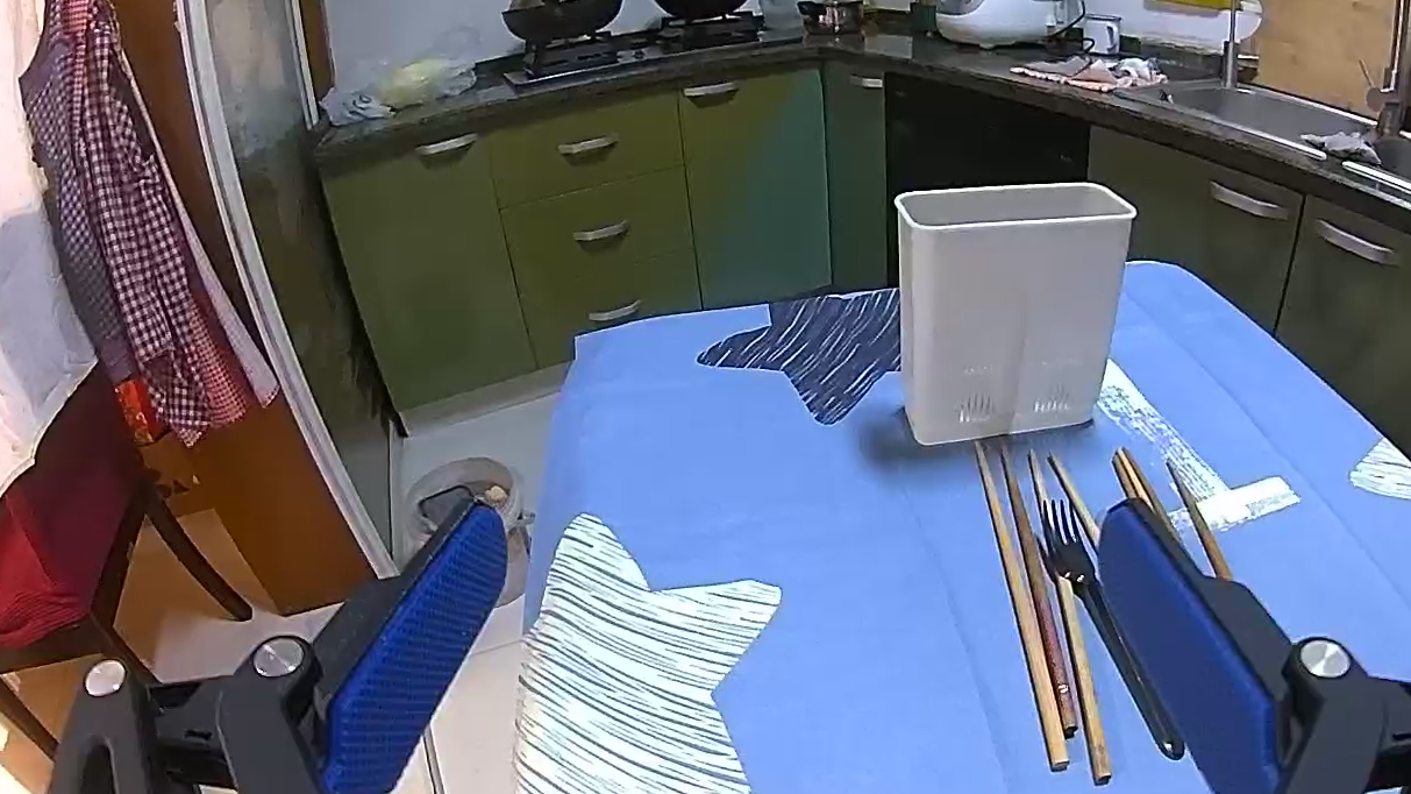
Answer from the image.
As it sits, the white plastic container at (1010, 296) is 0.158 meters tall.
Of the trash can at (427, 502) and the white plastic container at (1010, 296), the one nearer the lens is the white plastic container.
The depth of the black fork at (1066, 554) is 0.371 meters.
